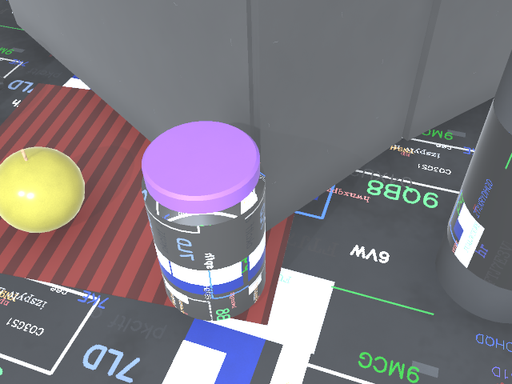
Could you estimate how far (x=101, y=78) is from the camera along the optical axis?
1.842ft

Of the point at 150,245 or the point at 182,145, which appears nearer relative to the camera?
the point at 182,145

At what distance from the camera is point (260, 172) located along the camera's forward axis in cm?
33.8

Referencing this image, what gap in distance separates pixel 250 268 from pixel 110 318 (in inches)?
4.68

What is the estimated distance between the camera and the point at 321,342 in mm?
380

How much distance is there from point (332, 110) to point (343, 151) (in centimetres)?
5.9

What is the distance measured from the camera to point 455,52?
480 mm

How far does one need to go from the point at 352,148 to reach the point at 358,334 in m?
0.168

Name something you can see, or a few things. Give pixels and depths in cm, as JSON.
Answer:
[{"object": "jar", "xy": [207, 218], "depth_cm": 31.2}]

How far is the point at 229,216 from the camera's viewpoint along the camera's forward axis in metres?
0.314

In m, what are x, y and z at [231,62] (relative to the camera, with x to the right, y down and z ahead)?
(-0.016, -0.085, 0.350)

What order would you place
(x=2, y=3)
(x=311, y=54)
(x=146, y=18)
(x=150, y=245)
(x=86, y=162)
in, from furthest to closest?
(x=2, y=3) > (x=86, y=162) > (x=150, y=245) > (x=146, y=18) > (x=311, y=54)

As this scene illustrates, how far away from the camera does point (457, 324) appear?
0.389 m

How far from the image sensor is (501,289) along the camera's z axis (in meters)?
0.364

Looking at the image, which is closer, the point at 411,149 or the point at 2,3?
the point at 411,149

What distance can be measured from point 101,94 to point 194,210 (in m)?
0.333

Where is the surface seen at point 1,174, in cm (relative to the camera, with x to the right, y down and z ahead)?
(-20.0, -1.4, 41.8)

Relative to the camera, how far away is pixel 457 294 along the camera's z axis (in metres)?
0.396
